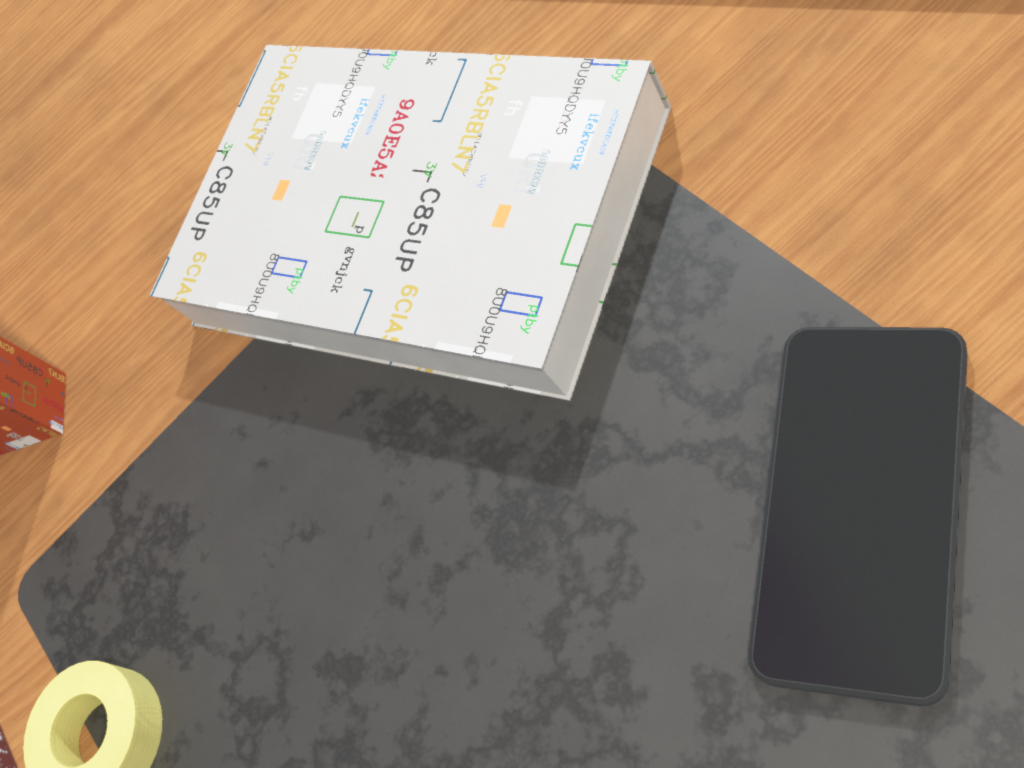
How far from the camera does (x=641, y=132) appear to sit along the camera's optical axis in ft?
1.743

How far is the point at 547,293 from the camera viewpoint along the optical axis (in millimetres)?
493

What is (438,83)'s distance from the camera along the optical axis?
567 millimetres

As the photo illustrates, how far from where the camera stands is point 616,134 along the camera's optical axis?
51.2cm

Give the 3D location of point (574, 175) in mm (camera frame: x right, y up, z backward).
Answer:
(28, 92, -512)

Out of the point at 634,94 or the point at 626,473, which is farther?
the point at 634,94

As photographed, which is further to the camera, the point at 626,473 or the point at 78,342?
the point at 78,342

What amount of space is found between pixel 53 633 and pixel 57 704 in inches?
2.02

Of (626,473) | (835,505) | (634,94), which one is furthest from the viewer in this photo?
(634,94)

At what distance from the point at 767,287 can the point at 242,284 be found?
0.821 feet

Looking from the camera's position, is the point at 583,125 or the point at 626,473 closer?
the point at 626,473

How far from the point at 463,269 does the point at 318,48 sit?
0.177m

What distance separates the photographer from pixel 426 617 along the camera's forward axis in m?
0.494

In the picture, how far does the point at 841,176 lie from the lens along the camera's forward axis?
0.502 metres

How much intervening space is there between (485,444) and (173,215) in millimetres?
258

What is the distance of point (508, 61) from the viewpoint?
55.5 cm

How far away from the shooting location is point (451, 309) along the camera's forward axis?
0.509 m

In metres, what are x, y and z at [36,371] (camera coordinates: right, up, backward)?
(-0.253, 0.007, -0.615)

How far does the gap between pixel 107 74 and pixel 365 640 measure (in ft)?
1.407

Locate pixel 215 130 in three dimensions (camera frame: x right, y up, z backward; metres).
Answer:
(-0.172, 0.147, -0.671)

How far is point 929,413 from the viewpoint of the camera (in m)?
0.438

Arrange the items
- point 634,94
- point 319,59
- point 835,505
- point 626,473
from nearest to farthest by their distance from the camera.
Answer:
point 835,505 → point 626,473 → point 634,94 → point 319,59

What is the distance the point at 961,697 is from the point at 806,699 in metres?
0.053
